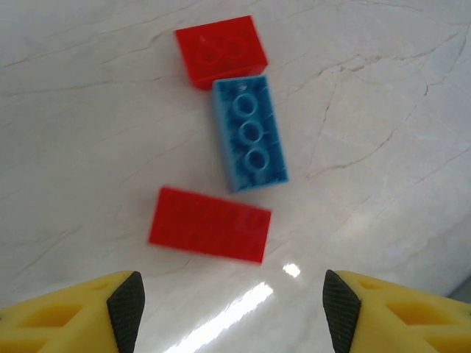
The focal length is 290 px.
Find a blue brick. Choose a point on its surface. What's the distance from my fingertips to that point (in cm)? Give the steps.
Where the fingertips would meet: at (233, 286), depth: about 9.3 cm
Blue brick: at (254, 159), depth: about 16.4 cm
Ahead = object depth - fingertip depth = 16.4 - 9.3 = 7.1 cm
Right of the fingertips: about 1.2 cm
Down from the fingertips: about -4.5 cm
Total distance = sqrt(ahead^2 + right^2 + down^2) = sqrt(7.1^2 + 1.2^2 + (-4.5)^2) = 8.5 cm
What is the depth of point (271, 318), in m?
0.178
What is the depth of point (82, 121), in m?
0.165
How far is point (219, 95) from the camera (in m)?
0.160
